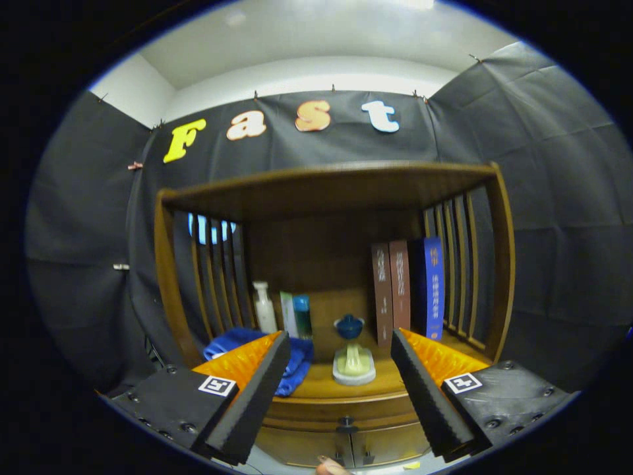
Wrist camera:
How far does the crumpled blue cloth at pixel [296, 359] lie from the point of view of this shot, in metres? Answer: I'd estimate 0.318 m.
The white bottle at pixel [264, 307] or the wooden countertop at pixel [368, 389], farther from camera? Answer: The white bottle, it's more distant.
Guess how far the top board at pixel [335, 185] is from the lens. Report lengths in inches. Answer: 12.7 in from the camera.
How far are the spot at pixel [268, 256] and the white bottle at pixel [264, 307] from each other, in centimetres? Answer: About 19.3 cm.
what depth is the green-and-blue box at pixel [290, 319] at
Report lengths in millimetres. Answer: Maybe 506 mm.
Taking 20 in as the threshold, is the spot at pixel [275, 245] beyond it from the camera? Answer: yes
